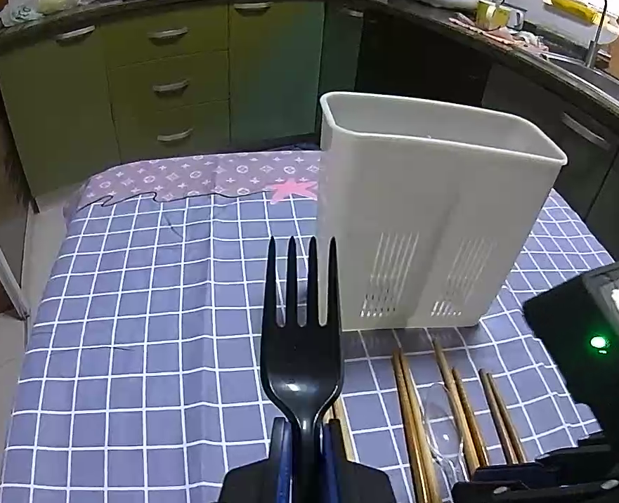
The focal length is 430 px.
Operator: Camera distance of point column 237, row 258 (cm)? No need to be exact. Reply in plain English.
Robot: In camera coordinates, point column 237, row 258 has a depth of 37 cm.
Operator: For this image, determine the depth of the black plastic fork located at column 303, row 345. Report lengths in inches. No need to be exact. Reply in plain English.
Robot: The black plastic fork located at column 303, row 345 is at a depth of 5 in.
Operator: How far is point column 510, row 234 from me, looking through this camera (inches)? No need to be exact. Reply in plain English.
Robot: From where the picture was taken, point column 510, row 234 is about 10 in away.
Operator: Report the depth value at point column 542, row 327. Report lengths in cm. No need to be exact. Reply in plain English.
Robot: The depth of point column 542, row 327 is 12 cm.
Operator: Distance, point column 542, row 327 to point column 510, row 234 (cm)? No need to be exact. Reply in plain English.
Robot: The distance separating point column 542, row 327 and point column 510, row 234 is roughly 15 cm.
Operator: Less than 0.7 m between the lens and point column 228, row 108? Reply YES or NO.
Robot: NO.
